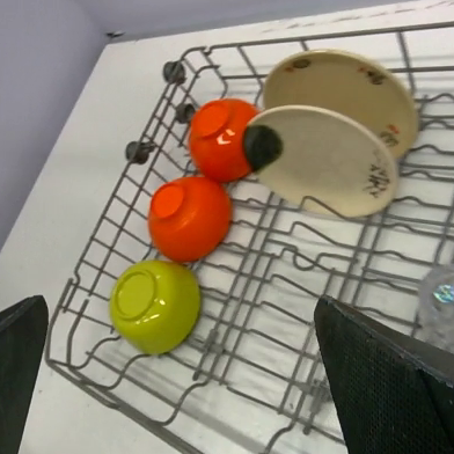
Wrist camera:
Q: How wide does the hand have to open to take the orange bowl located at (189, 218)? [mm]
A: 96 mm
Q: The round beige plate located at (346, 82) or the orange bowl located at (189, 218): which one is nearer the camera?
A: the round beige plate
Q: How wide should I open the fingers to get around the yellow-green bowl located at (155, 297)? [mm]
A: 101 mm
